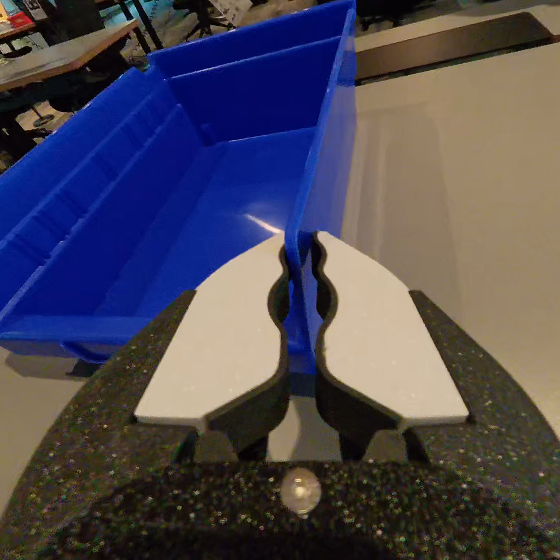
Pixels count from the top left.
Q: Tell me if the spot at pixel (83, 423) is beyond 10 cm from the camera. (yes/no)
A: no
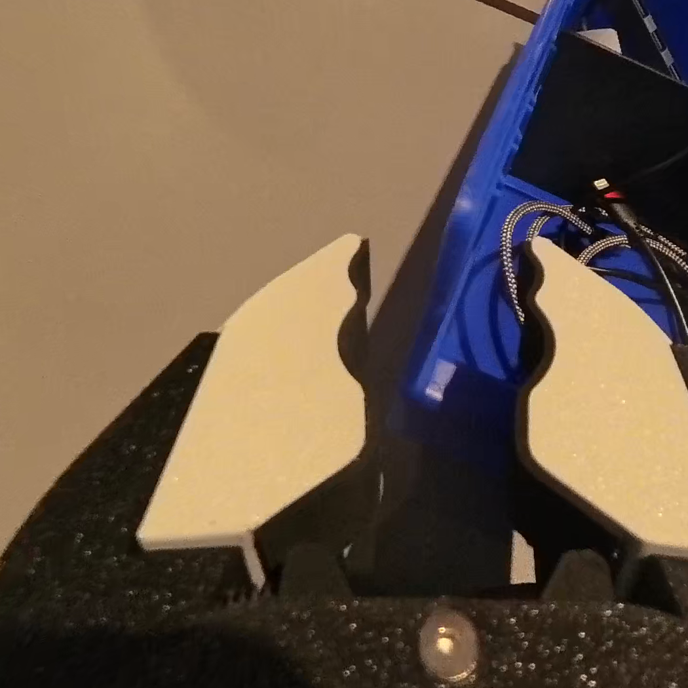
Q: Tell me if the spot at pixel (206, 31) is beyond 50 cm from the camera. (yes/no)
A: no
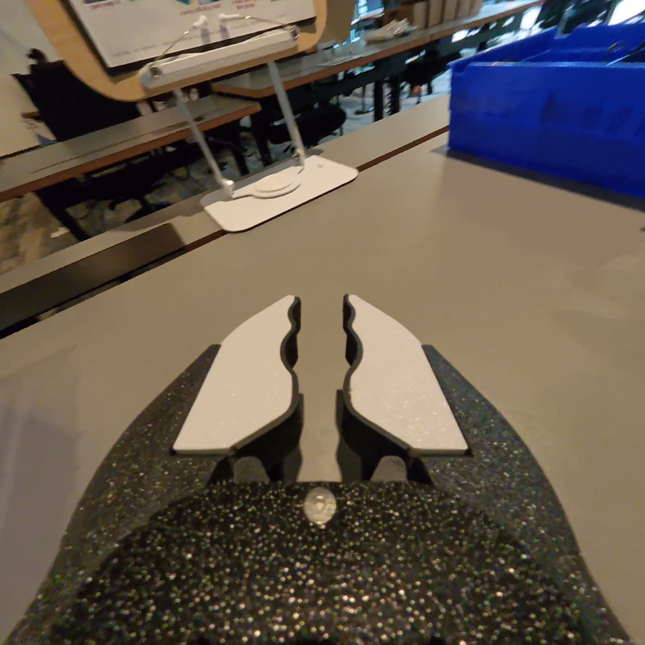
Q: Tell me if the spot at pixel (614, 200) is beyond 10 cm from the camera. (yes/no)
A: yes
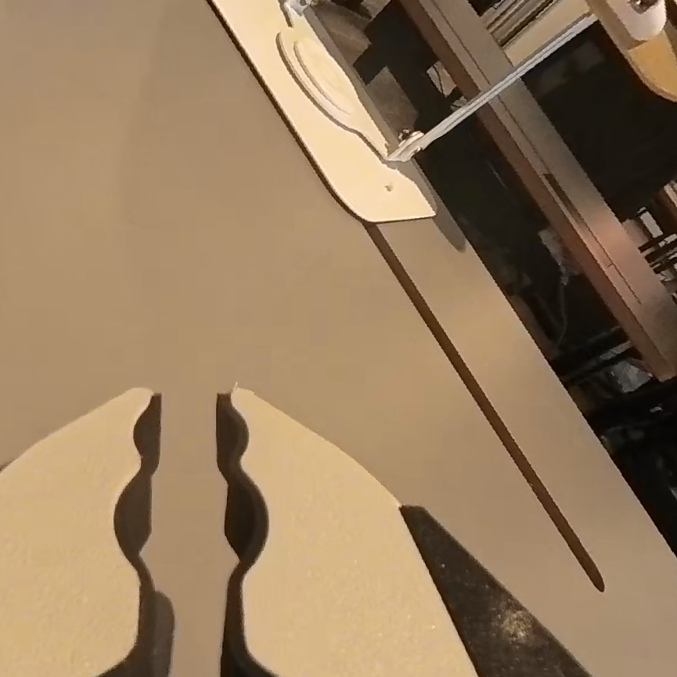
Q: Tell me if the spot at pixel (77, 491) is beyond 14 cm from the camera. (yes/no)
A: no
